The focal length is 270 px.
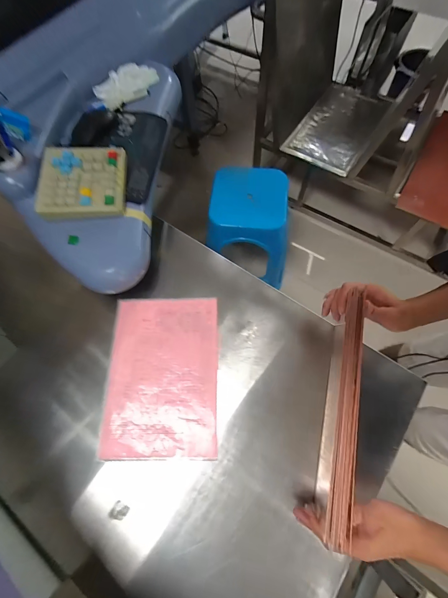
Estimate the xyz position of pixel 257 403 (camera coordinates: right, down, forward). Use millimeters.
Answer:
(62, 194, 498)

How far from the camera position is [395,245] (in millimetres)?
1260

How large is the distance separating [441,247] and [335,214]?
0.518m

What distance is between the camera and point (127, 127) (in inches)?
24.03

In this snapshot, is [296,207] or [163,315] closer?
[163,315]

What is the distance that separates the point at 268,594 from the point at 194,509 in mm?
160

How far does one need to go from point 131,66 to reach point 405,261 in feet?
4.333

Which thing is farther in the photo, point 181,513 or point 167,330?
point 167,330

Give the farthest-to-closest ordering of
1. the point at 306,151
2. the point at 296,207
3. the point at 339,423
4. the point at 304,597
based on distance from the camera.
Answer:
the point at 296,207 > the point at 306,151 > the point at 304,597 > the point at 339,423

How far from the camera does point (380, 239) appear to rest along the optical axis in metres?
1.285

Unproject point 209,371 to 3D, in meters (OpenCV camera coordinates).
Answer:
(-0.028, 0.142, 0.526)

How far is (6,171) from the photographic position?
1.748ft

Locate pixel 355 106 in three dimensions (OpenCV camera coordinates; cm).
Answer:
(61.4, -89.6, 124.9)

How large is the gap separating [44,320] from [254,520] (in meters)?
1.852

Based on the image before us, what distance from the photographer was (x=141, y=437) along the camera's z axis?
0.484 meters

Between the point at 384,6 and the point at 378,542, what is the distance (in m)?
1.787

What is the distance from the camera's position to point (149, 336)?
0.552 metres

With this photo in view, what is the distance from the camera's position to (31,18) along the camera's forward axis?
2.989ft

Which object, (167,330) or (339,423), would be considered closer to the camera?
(339,423)

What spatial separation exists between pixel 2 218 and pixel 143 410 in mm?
1564

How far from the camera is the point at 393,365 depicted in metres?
0.520

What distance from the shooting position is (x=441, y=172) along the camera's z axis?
1088mm

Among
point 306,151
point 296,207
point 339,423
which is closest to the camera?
point 339,423
